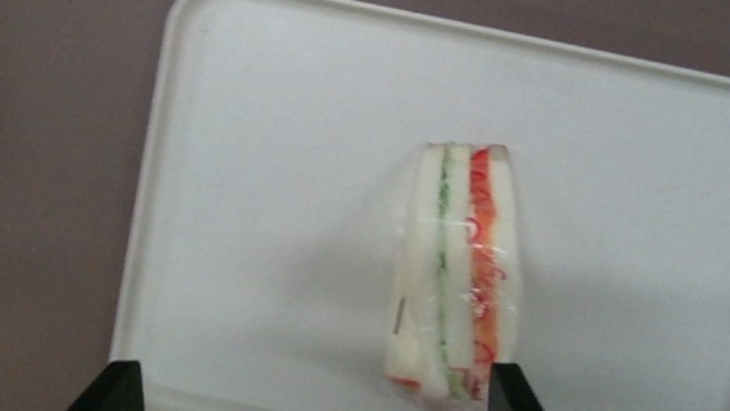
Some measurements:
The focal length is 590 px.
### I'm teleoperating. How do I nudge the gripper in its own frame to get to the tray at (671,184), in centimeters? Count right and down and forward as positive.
(+18.9, -2.1, +18.0)

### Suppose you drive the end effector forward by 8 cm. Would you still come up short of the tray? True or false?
True.

